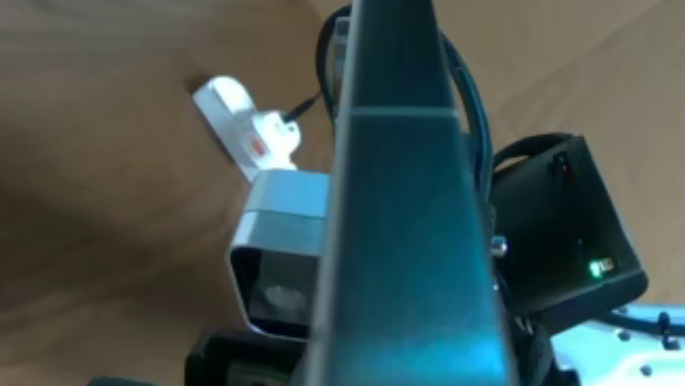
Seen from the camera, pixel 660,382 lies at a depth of 29.1 cm.
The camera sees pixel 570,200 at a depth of 23.5 cm.
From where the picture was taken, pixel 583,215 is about 23.2 cm away.
